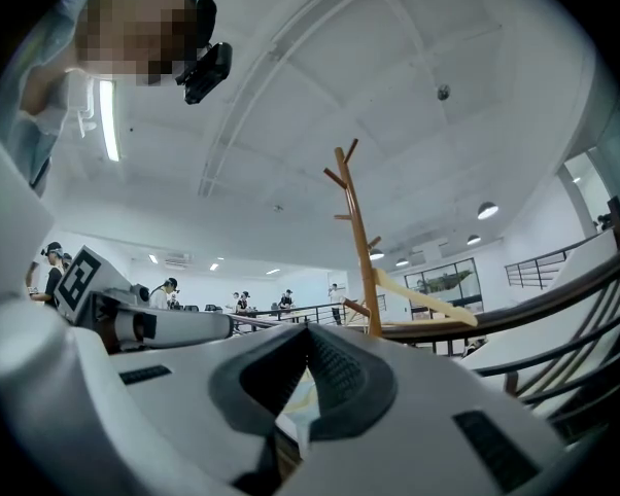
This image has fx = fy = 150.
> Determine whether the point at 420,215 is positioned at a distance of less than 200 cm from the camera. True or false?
False.
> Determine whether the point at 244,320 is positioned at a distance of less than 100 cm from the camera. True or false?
False.
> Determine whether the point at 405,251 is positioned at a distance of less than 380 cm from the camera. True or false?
False.
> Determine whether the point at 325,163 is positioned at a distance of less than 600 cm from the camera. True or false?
True.
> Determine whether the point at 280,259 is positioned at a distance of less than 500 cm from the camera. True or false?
True.
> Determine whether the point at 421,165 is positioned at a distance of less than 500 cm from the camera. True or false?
True.
